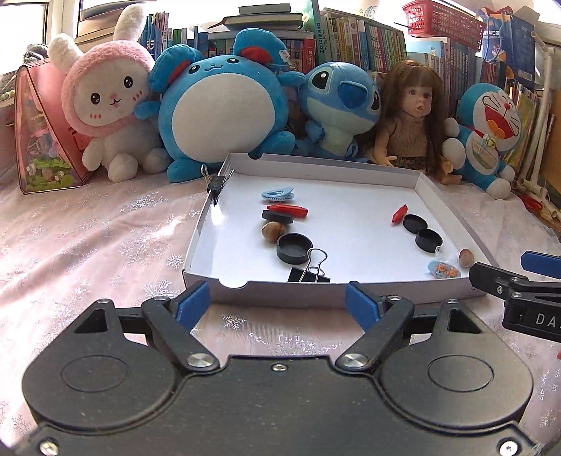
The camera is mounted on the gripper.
(1) What's the range from the camera to the point at [404, 22]?
[A] 47.1cm [B] 175.2cm [C] 72.9cm [D] 113.0cm
Solution: A
(2) Find how much deeper the point at [365, 87] is than the point at [486, 277] in this image.
[A] 21.0cm [B] 86.2cm [C] 42.6cm [D] 174.6cm
Solution: A
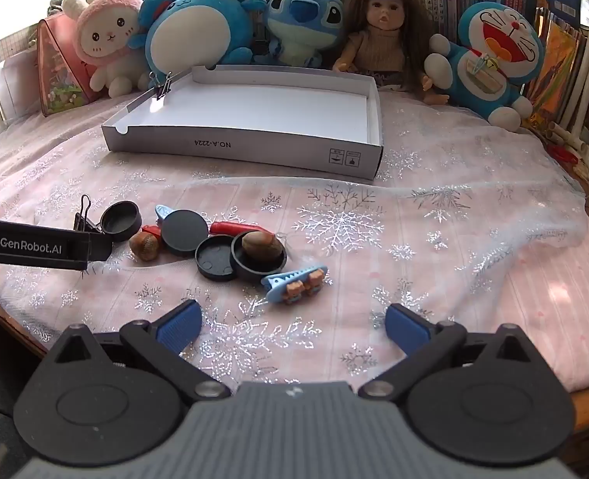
(3) What's the range from the camera to the point at [323, 160]?
[A] 24.1cm [B] 12.9cm
Solution: A
(4) Find how much deeper the point at [319, 35] is than the point at [430, 195] in this image.
[A] 27.9cm [B] 17.3cm [C] 6.6cm [D] 10.7cm
Solution: B
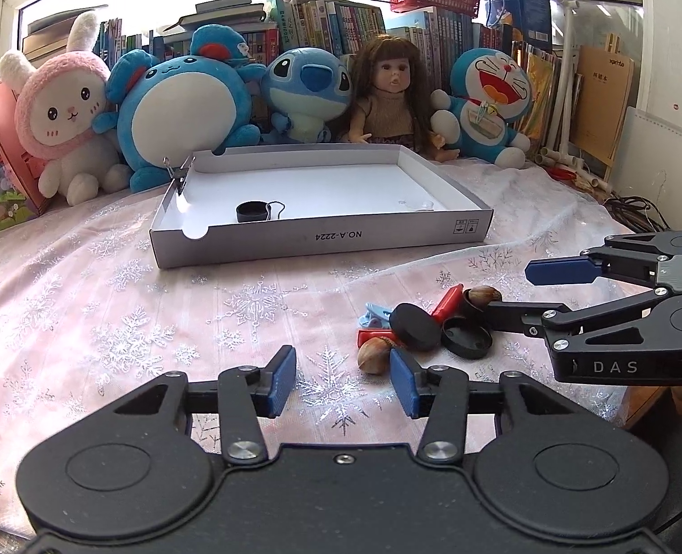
(5) What's the range from the camera to the point at [259, 231]?
[A] 24.0cm [B] 47.5cm
Solution: A
(6) Find how much deeper the point at [623, 232] is than the point at [92, 274] in this image.
[A] 13.3cm [B] 24.1cm [C] 43.7cm
Solution: A
